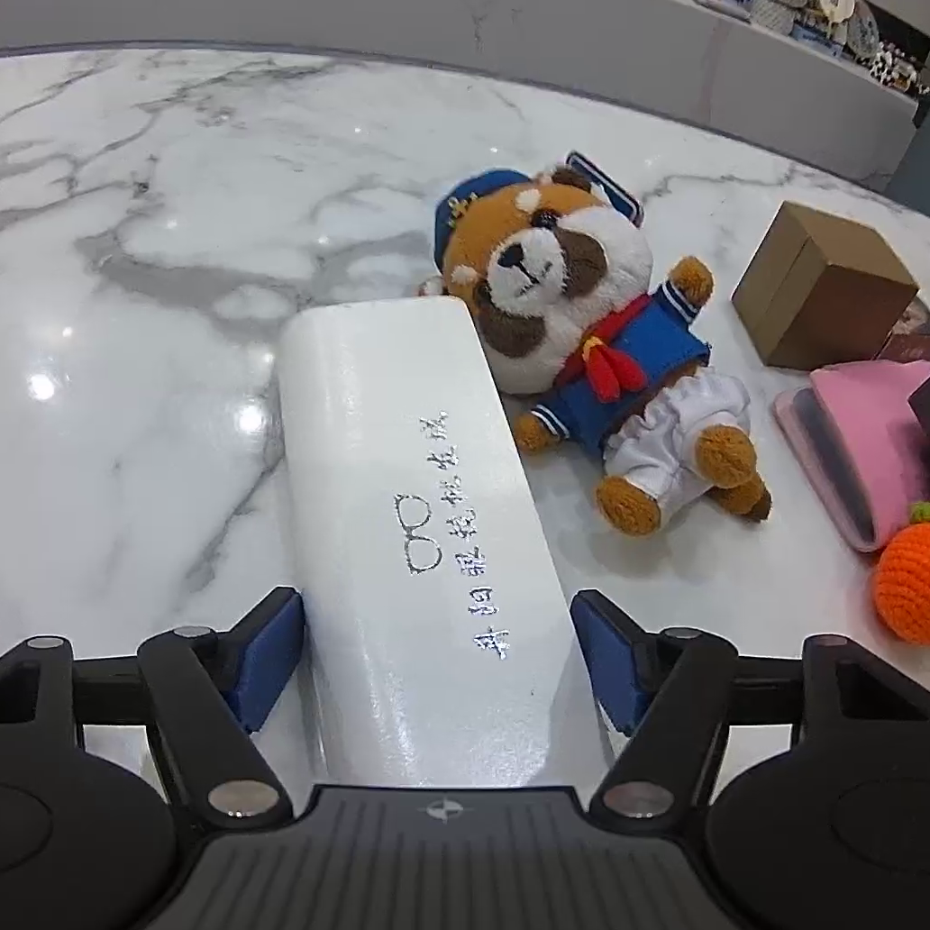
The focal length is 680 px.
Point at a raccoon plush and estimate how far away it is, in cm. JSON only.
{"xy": [549, 264], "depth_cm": 18.5}
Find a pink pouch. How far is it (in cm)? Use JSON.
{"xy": [859, 443], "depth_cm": 21.0}
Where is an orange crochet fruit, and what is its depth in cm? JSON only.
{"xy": [929, 581], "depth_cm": 16.9}
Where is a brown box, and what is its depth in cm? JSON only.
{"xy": [825, 293], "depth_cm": 23.2}
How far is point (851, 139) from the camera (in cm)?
142.1
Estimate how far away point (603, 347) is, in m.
0.184
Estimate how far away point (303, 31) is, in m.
1.338
